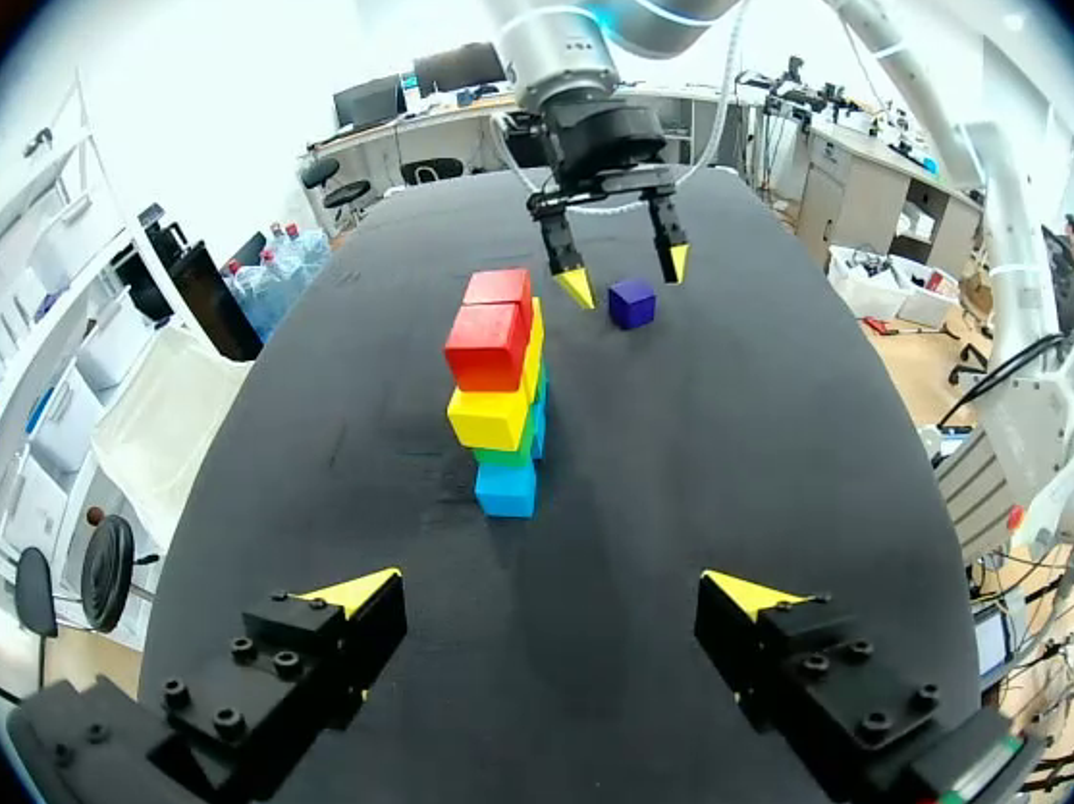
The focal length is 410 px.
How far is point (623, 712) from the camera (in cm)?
17.3
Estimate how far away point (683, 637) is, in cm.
19.4
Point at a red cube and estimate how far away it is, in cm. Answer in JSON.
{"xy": [484, 348], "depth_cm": 17.4}
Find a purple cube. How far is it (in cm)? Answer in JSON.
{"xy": [631, 299], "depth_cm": 32.4}
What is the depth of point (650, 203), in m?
0.324
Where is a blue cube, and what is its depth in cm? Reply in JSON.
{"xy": [502, 486], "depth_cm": 23.0}
